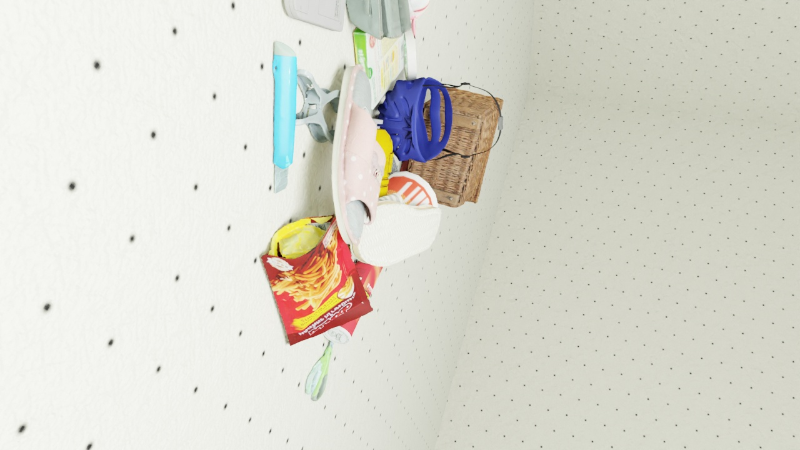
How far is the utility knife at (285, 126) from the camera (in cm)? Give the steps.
Edges: (284, 43), (284, 189)
Physical size across the view ≈ 17.7 cm
Size in pixels = 189 - 43 = 146 px
Focal length ≈ 570 px
Distance from the camera = focal length × physical size / size in pixels = 570 × 17.7 / 146 = 69.1 cm
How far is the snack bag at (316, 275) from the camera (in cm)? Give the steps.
Edges: (332, 220), (369, 312)
Physical size across the view ≈ 14.2 cm
Size in pixels = √((369 - 332)² + (312 - 220)²) = 99 px
Distance from the camera = focal length × physical size / size in pixels = 570 × 14.2 / 99 = 81.8 cm
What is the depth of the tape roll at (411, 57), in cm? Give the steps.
Edges: (410, 28), (411, 79)
Physical size across the view ≈ 9.5 cm
Size in pixels = √((411 - 410)² + (79 - 28)²) = 51 px
Distance from the camera = focal length × physical size / size in pixels = 570 × 9.5 / 51 = 106.2 cm
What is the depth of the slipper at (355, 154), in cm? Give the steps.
Edges: (362, 68), (352, 244)
Physical size across the view ≈ 24.6 cm
Size in pixels = √((362 - 352)² + (244 - 68)²) = 176 px
Distance from the camera = focal length × physical size / size in pixels = 570 × 24.6 / 176 = 79.7 cm
